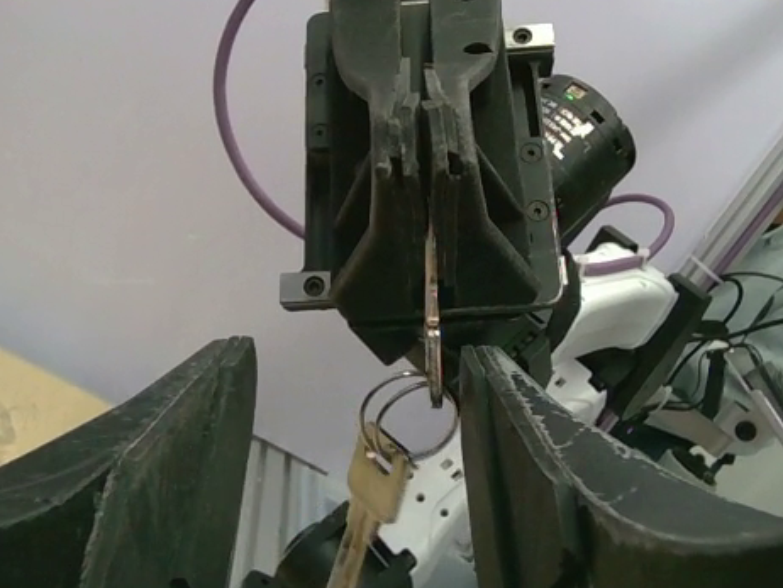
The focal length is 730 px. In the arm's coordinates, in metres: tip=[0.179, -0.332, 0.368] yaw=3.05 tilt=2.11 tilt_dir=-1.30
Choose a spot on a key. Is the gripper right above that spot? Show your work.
Key: pixel (375, 470)
Spot straight below the gripper: (355, 357)
Offset right in the picture ~ 0.051 m
Offset up in the picture ~ 0.125 m, after correcting for the viewing angle (in raw pixels, the point is below the landing spot)
Picture right, in the arm's axes = (cos(yaw), sin(yaw)) = (cos(3.05), sin(3.05)) = (-0.996, 0.091)
Picture up, in the arm's axes = (-sin(yaw), cos(yaw)) = (-0.091, -0.996)
Move = offset right * picture right + offset up * picture up = 0.051 * (-0.996, 0.091) + 0.125 * (-0.091, -0.996) = (-0.062, -0.120) m
New position = tip + move = (0.179, -0.332) + (-0.062, -0.120) = (0.117, -0.452) m
Distance to move = sqrt((-0.062)**2 + (-0.120)**2) = 0.135 m
Lined up (within 0.02 m)? 0.135 >= 0.02, so no
